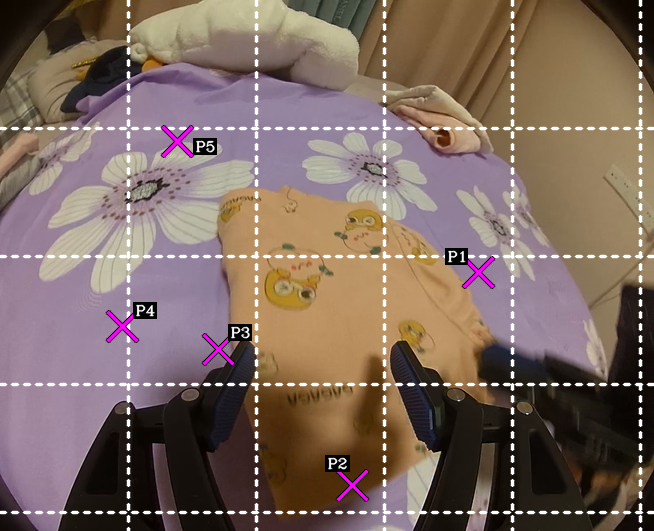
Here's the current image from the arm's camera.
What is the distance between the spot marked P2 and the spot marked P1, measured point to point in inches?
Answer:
11.6in
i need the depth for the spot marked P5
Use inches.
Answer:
11.0in
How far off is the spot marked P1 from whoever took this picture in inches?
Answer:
11.5in
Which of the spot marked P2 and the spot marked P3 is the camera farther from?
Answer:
The spot marked P3
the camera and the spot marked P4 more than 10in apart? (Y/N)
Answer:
N
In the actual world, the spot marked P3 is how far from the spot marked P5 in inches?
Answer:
12.6in
